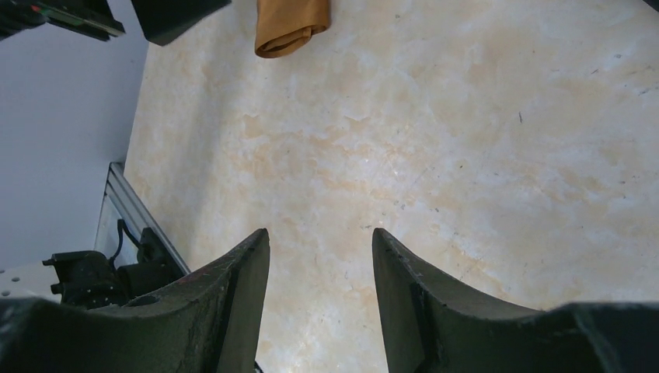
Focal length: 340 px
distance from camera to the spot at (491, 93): 23 cm
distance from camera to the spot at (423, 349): 7 cm
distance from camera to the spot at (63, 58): 54 cm
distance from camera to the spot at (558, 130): 21 cm
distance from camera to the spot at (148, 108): 57 cm
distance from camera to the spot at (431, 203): 26 cm
